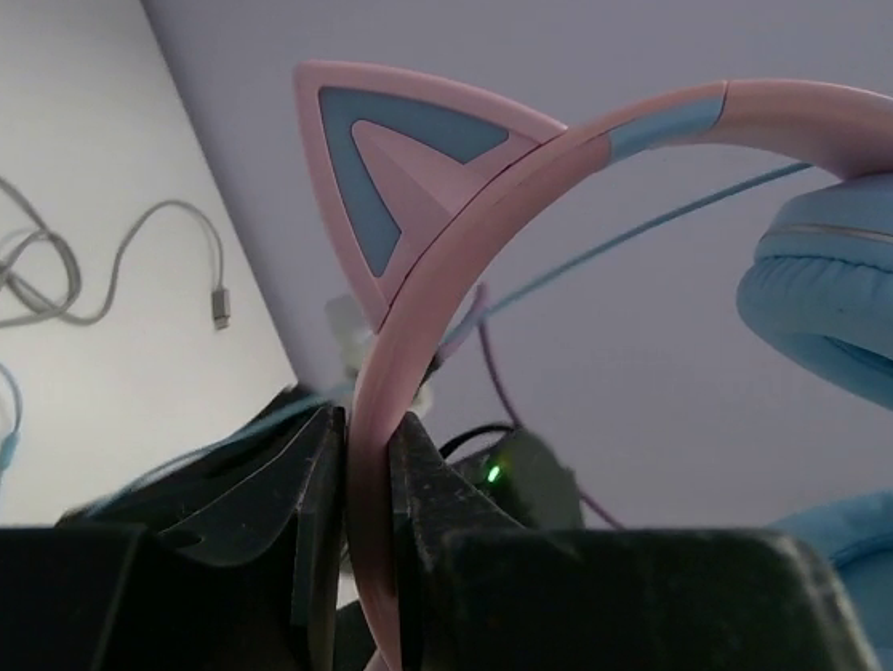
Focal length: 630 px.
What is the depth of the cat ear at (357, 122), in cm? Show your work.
True span ≈ 3.9 cm
Endpoints: (298, 67), (455, 214)
Apparent span = √((455 - 298)² + (214 - 67)²) = 215 px
Distance = focal length · true span / apparent span = 630 · 3.9 / 215 = 11.4 cm
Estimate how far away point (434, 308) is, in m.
0.122
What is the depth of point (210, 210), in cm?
75.8
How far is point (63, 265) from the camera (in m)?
0.517
